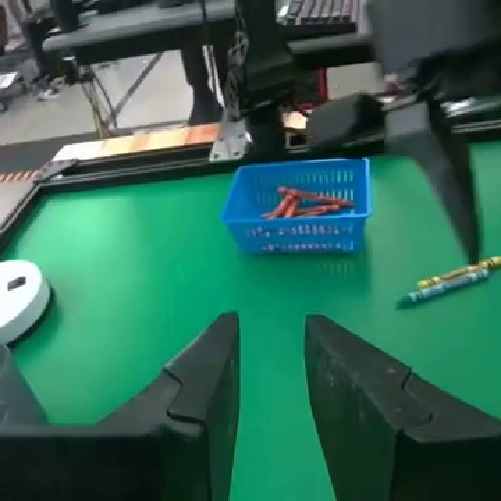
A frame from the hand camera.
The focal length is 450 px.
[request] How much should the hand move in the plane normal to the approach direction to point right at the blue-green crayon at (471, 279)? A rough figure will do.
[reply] Right 206 millimeters and down 105 millimeters.
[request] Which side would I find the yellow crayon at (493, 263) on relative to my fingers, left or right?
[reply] Right.
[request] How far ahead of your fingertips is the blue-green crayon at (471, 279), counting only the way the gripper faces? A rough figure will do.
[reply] Around 281 millimeters.
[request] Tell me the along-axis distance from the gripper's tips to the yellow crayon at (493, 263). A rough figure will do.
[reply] Around 294 millimeters.
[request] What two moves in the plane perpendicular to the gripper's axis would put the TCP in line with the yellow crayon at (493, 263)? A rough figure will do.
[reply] Right 232 millimeters and down 95 millimeters.
